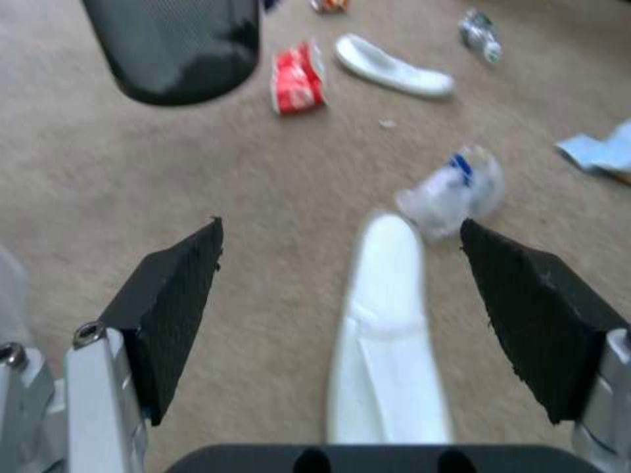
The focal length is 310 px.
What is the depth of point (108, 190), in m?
0.460
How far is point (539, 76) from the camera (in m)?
0.750
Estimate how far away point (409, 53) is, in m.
0.787
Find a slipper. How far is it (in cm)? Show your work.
Location: (369, 61)
Edges: (336, 46), (448, 95)
Apparent span = sqrt((448 - 336)^2 + (95 - 46)^2) = 122 px
True span ≈ 26.1 cm
Distance = focal length * true span / apparent span = 310 * 26.1 / 122 = 66.3 cm
